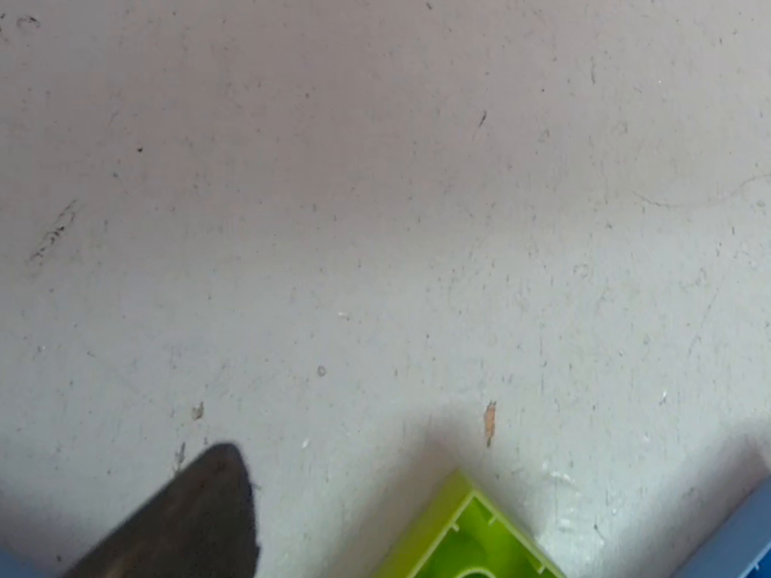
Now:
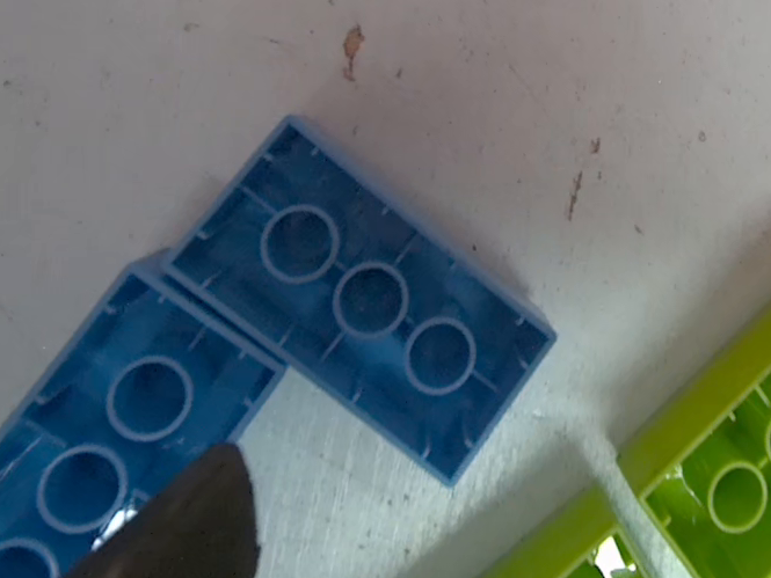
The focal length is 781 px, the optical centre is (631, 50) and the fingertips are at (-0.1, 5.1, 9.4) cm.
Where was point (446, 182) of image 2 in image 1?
[20, 494]
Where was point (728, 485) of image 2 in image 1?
out of view
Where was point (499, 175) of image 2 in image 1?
[84, 471]
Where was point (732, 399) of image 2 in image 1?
out of view
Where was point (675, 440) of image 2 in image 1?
out of view
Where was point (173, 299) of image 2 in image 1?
out of view
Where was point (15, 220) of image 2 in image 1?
out of view
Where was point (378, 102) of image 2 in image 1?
out of view
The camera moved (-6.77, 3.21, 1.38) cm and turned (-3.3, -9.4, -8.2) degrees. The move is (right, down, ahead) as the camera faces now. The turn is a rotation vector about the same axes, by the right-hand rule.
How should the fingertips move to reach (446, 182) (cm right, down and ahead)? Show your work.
Same point in image 1: (20, 494)
Lens distortion: small
Corrected for the turn = (20, 494) rotated by (3.3, 9.4, 8.2) degrees = (172, 323)
Parallax in x = 172 − 446 = -274 px
Pixels from centre = 172 − 631 = -459 px
Depth = (focal length × move right − pixels from centre × move ahead) ÷ parallax = (781 × (-6.77) − (-459) × 1.38) ÷ (-274) = (-5287.37 − (-633.42)) ÷ (-274) = -4653.95 ÷ (-274) = 17.0 cm
Right of the camera ≈ -4.0 cm
Down from the camera ≈ 2.7 cm
From the fingertips = (right, down, depth) − fingertips = (-4.0, 2.7, 17.0) − (-0.1, 5.1, 9.4) = (-3.9, -2.4, 7.6) cm
Between the fingers? no
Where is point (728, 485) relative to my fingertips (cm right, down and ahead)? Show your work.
Same point in image 1: out of view, so can't triangulate
Depth ≈ 16.6 cm
Right of the camera ≈ 2.1 cm
Down from the camera ≈ 8.7 cm
From the fingertips = (right, down, depth) − fingertips = (2.1, 8.7, 16.6) − (-0.1, 5.1, 9.4) = (2.2, 3.6, 7.2) cm
Between the fingers? no
